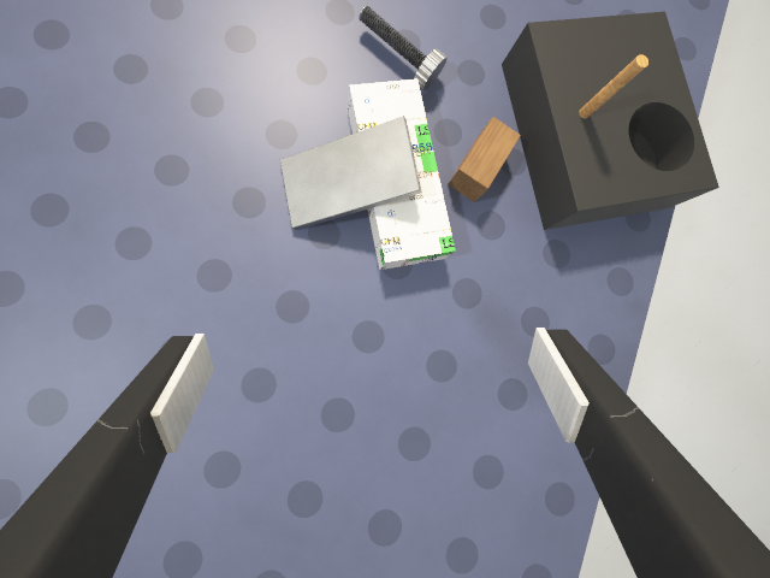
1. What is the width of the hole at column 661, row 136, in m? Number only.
0.055
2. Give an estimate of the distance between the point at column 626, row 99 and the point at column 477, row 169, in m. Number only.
0.125
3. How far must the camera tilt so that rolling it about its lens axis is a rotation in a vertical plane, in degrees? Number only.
78
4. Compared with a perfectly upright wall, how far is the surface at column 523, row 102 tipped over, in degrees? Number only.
0
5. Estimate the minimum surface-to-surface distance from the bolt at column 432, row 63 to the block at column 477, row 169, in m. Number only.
0.056
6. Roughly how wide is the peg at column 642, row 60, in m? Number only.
0.008
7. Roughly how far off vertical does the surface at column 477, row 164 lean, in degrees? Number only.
90
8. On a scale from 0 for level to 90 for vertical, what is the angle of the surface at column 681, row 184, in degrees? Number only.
0
